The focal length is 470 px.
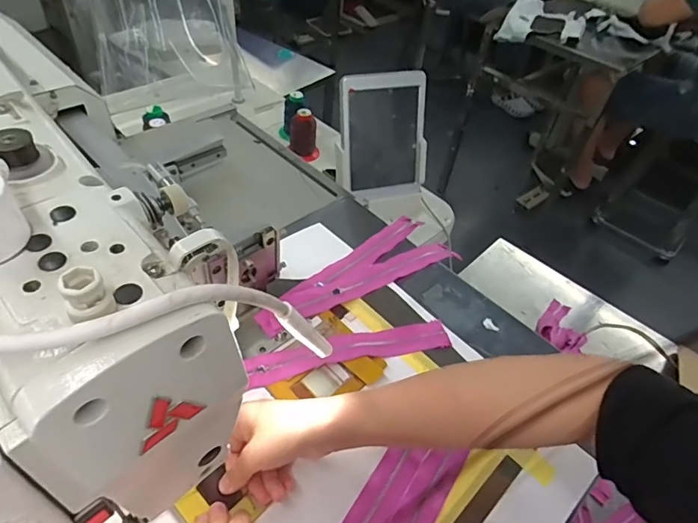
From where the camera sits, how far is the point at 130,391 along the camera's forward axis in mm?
218

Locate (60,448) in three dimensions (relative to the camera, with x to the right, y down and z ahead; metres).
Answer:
(-0.126, 0.082, 0.207)

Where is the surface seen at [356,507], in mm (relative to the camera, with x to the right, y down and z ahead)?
(7, 211, 405)

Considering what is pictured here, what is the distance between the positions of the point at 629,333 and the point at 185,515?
2.815ft

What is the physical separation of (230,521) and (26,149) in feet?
0.96

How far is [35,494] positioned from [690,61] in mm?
2804

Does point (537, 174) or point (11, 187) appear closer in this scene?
point (11, 187)

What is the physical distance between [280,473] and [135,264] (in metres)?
0.25

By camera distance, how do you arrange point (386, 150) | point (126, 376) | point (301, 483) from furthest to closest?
1. point (386, 150)
2. point (301, 483)
3. point (126, 376)

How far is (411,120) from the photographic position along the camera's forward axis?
2.676 ft

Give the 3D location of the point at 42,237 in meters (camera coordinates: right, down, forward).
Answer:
(-0.159, -0.012, 0.245)

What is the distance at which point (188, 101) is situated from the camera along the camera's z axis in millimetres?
1123

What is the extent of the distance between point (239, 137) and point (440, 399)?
61.5 centimetres

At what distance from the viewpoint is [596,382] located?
334 mm

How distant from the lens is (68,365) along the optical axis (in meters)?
0.20

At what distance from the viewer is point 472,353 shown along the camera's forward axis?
53.7 centimetres

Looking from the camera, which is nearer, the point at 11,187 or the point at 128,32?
the point at 11,187

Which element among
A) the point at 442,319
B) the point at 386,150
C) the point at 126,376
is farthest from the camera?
the point at 386,150

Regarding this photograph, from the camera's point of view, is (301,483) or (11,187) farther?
(301,483)

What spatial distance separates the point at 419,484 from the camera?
425 millimetres

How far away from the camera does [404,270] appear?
61.8 centimetres

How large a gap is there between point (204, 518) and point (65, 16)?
2349 millimetres

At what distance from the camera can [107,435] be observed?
0.725 ft
